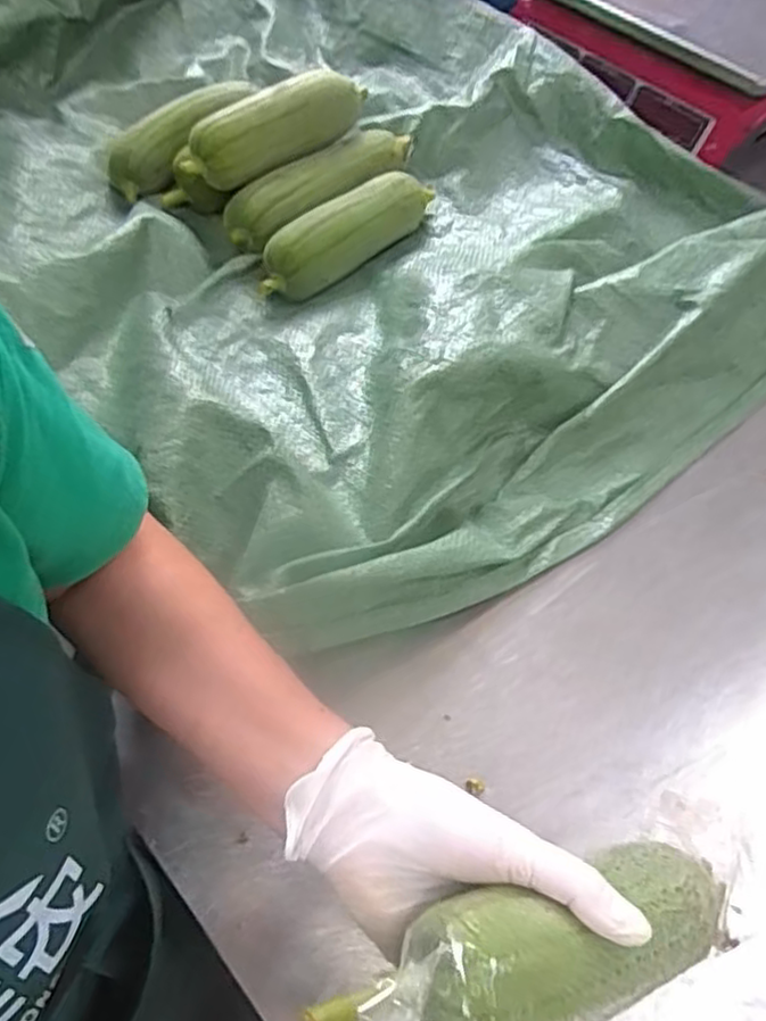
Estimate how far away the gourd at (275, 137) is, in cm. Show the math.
Endpoints: (188, 168), (359, 86)
Real size ≈ 18.0 cm
Size in the image = √((359 - 188)² + (168 - 86)²) = 190 px
Focal length ≈ 750 px
Depth = focal length · real size / size in the image = 750 · 18.0 / 190 = 71.1 cm
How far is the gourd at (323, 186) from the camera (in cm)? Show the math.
Endpoints: (229, 239), (403, 134)
Real size ≈ 19.8 cm
Size in the image = √((403 - 229)² + (239 - 134)²) = 203 px
Depth = focal length · real size / size in the image = 750 · 19.8 / 203 = 73.2 cm
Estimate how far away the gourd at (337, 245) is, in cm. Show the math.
Endpoints: (263, 288), (421, 183)
Real size ≈ 18.0 cm
Size in the image = √((421 - 263)² + (288 - 183)²) = 190 px
Depth = focal length · real size / size in the image = 750 · 18.0 / 190 = 71.1 cm
